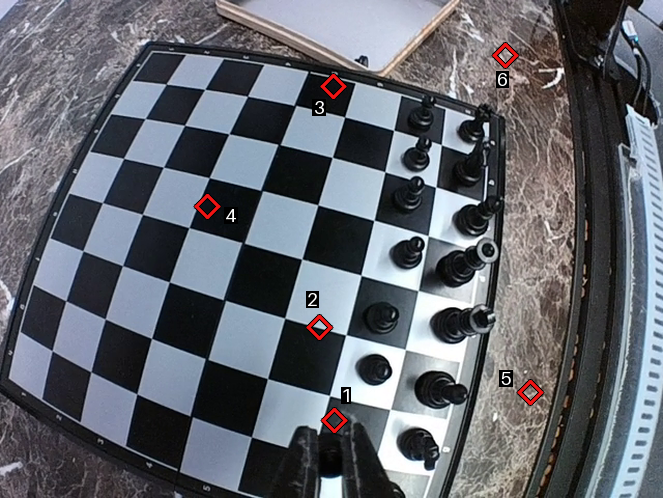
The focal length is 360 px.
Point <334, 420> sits 0.161 meters from the camera.
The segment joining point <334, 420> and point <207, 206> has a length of 0.131 meters.
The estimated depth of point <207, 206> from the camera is 0.189 meters.
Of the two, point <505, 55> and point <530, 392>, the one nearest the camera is point <530, 392>.
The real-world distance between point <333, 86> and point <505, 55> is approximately 0.180 meters.
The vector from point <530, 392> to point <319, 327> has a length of 0.141 meters.
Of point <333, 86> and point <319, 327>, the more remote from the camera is point <333, 86>.
